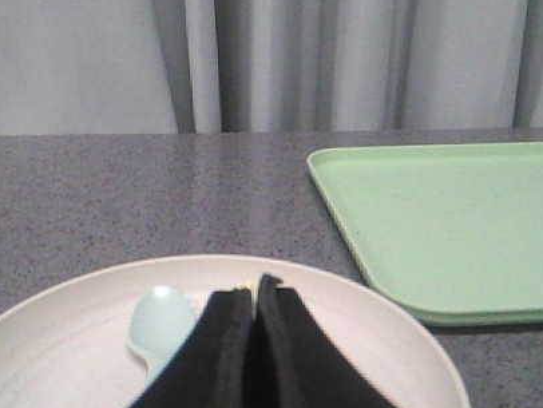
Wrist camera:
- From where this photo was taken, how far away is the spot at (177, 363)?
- The spot at (177, 363) sits about 9.1 centimeters away.
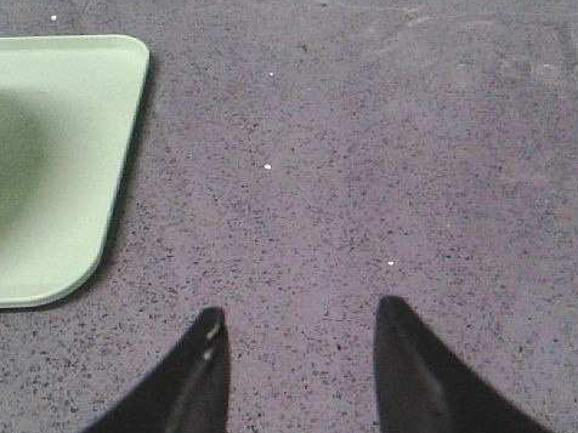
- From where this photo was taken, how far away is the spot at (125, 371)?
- The spot at (125, 371) sits about 31.1 centimeters away.
